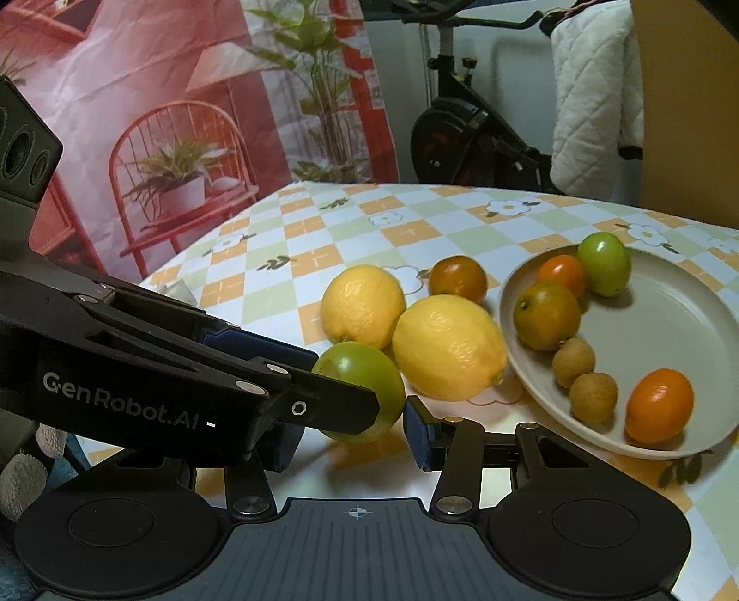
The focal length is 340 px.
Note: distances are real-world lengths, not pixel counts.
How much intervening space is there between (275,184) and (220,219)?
201mm

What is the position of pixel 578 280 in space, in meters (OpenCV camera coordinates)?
(0.152, -0.030, 0.201)

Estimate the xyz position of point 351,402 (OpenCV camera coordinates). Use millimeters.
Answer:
(-2, 26, 111)

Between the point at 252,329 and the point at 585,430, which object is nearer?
the point at 585,430

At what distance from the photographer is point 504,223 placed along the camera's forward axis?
348mm

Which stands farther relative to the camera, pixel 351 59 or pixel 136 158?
pixel 351 59

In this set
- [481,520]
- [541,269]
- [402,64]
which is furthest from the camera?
[402,64]

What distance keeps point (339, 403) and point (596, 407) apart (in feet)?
0.422

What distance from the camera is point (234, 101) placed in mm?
789

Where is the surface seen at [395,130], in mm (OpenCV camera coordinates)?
(178, -888, 1404)

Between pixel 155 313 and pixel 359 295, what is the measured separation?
12.1 cm

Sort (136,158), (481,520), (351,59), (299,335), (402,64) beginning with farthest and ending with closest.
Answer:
(402,64)
(351,59)
(136,158)
(299,335)
(481,520)

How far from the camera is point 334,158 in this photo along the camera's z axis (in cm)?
102.8

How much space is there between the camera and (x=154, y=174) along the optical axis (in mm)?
781

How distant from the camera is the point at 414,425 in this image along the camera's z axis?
117 mm

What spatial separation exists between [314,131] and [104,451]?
1022 mm

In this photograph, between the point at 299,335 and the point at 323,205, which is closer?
the point at 299,335

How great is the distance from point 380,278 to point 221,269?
0.271 metres

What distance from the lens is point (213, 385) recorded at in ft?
0.204

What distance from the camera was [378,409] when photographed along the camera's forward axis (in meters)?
0.121

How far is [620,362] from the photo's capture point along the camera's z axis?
0.170m

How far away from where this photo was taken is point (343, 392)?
4.23 inches

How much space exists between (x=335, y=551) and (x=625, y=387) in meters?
0.197
